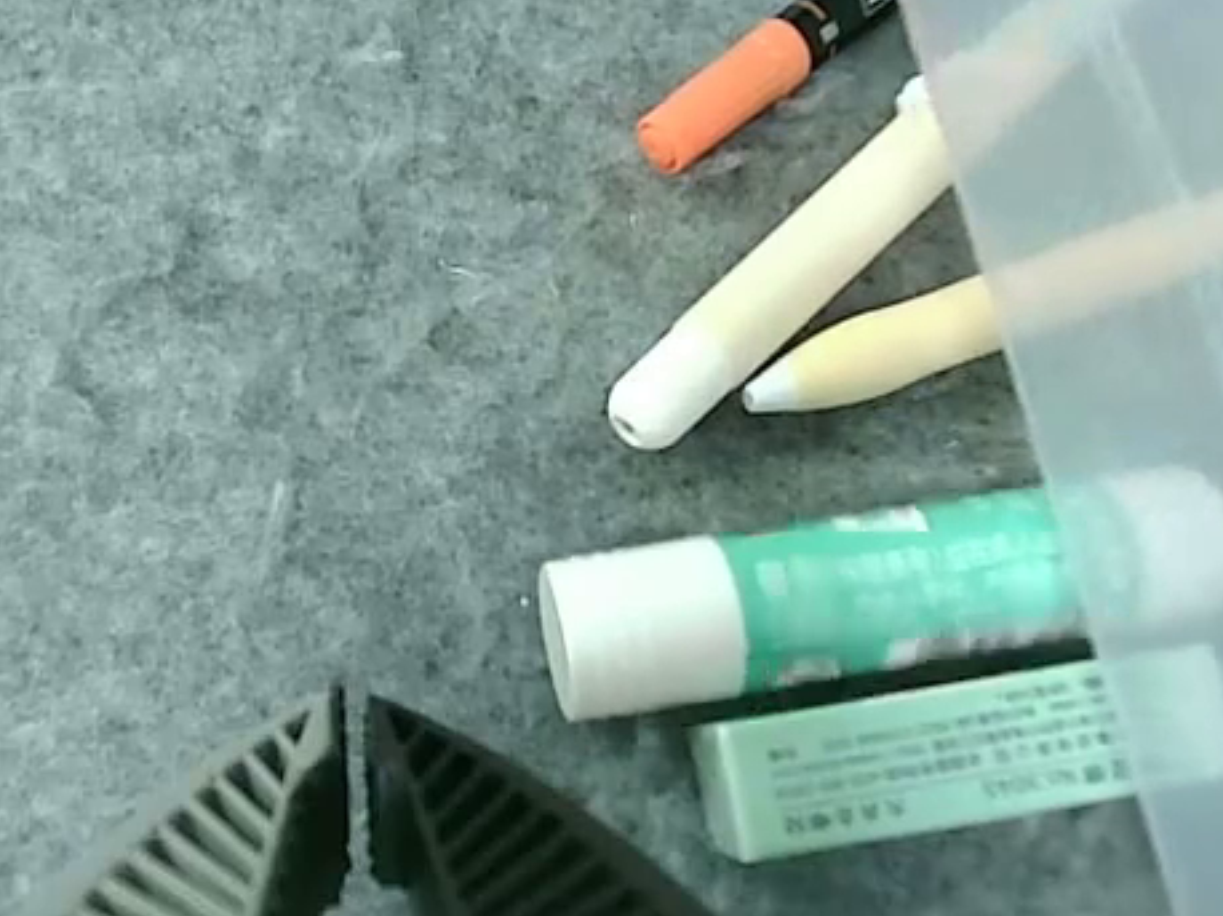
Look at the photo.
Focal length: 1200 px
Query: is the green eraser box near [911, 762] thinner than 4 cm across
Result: yes
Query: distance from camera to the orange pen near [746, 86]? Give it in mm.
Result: 168 mm
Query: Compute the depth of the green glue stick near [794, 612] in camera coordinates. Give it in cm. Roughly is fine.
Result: 14 cm
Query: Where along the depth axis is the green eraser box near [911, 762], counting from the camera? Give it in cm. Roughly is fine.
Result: 14 cm
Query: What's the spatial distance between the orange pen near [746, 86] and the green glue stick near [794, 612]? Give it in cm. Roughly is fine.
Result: 8 cm
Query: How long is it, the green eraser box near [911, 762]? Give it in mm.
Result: 47 mm
